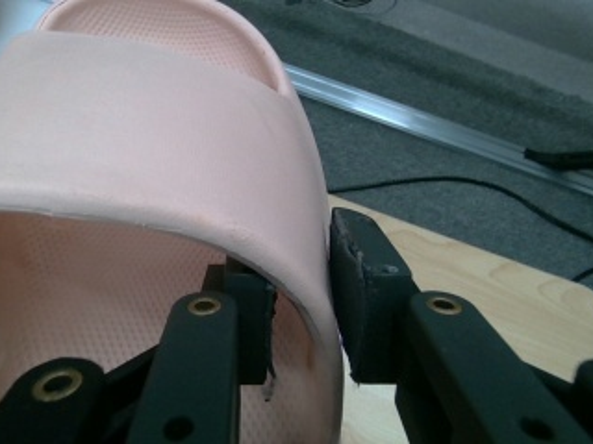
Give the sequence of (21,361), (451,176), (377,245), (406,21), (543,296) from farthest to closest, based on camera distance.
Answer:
(406,21), (451,176), (543,296), (21,361), (377,245)

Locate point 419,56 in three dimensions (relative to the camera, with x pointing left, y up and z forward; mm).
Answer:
(-403, 546, 1352)

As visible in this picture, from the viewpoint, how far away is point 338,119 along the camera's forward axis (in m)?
1.22

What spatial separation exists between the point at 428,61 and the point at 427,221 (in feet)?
1.86

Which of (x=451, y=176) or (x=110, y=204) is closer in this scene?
(x=110, y=204)

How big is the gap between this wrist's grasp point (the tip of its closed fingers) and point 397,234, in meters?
0.26

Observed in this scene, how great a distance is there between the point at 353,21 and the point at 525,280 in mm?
1241

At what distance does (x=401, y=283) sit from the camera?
2.99 inches

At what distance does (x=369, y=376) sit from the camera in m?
0.08

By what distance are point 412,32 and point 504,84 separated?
0.35 m

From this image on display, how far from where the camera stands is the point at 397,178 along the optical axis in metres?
1.18

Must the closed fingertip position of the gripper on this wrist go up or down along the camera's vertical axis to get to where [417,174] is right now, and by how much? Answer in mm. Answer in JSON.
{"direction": "up", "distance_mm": 143}

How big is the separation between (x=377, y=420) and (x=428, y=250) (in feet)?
0.47

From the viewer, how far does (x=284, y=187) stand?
86mm

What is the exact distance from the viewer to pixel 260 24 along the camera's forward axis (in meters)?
1.29

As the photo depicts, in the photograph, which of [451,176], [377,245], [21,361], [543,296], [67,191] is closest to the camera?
[67,191]

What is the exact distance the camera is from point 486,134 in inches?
50.24

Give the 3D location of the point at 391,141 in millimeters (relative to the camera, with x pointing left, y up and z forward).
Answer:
(-281, 240, 1220)

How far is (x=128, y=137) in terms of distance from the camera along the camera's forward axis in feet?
0.23

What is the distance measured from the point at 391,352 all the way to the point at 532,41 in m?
1.69

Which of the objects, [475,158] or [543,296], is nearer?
[543,296]

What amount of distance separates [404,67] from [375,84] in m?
0.13

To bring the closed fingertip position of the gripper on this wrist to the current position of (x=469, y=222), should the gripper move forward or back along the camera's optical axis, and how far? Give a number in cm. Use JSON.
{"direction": "forward", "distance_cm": 104.8}

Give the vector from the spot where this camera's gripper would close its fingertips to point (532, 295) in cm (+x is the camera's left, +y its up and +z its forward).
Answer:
(-19.7, -5.5, 23.9)

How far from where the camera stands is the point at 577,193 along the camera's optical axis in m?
1.26

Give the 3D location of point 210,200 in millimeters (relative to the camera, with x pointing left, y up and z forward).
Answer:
(15, 4, 70)

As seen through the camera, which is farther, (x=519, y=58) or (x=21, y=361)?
(x=519, y=58)
